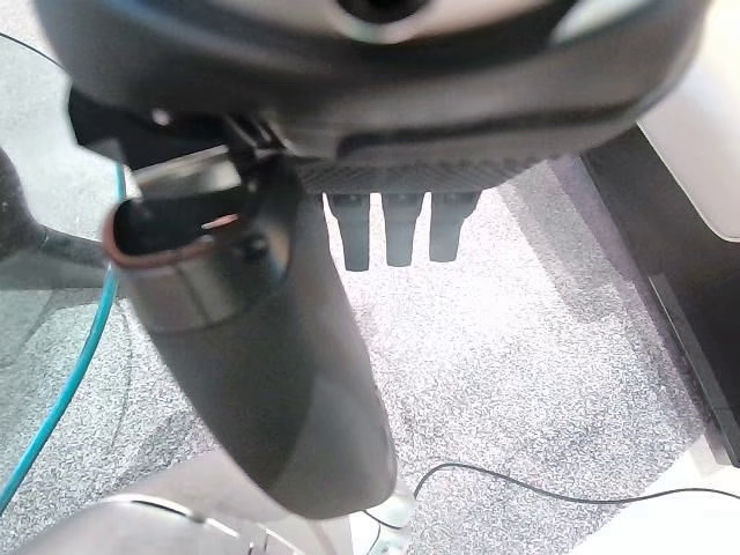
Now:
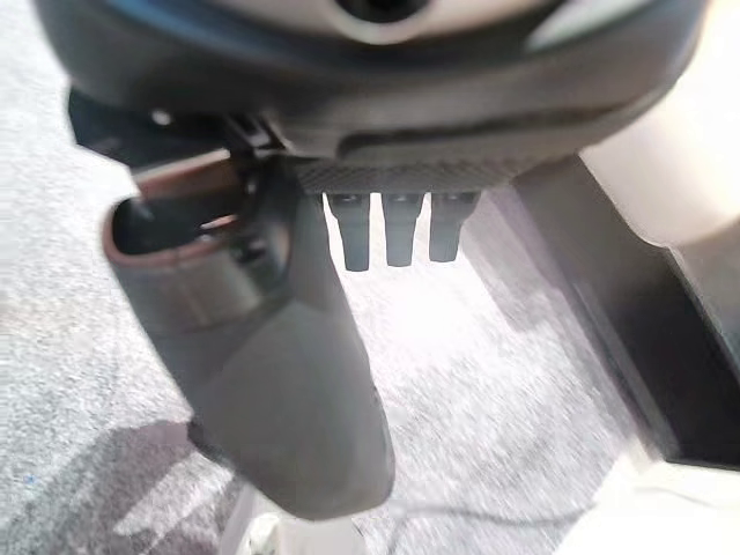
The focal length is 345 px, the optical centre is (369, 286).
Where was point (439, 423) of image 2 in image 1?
[489, 399]
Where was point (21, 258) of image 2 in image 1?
hidden
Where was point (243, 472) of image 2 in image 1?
on the gripper
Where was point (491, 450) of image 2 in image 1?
[539, 429]
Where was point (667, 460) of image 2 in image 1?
[735, 465]
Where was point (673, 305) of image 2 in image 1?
out of view
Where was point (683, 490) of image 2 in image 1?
out of view
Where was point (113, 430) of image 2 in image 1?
hidden
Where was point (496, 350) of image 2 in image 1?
[553, 338]
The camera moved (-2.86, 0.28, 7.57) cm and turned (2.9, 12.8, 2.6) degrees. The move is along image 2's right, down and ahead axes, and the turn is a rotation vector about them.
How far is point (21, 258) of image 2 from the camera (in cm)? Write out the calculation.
Match in image 1: hidden, so can't triangulate
Depth by eye ≈ 43.6 cm
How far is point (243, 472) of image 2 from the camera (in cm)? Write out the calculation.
Match in image 1: it moves with the camera, so can't triangulate
Depth by eye ≈ 8.0 cm
